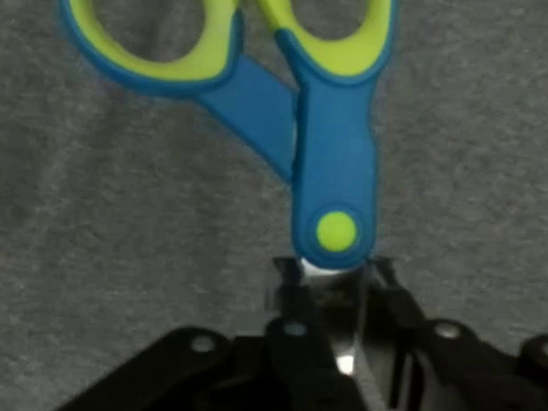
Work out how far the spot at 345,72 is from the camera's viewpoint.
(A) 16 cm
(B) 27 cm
(A) 16 cm
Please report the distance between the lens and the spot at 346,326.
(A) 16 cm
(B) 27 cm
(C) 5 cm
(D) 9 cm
(A) 16 cm
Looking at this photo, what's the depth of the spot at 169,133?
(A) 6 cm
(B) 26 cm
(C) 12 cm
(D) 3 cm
(B) 26 cm
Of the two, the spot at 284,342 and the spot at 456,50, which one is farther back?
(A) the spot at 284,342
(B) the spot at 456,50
(B) the spot at 456,50
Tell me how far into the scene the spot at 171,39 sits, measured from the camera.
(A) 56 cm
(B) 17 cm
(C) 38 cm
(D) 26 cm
(D) 26 cm
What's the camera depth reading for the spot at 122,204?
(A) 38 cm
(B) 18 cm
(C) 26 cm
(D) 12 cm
(C) 26 cm
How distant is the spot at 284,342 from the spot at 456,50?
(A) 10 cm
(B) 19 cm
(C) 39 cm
(B) 19 cm
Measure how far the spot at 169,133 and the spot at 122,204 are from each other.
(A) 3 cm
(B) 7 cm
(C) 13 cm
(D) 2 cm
(A) 3 cm
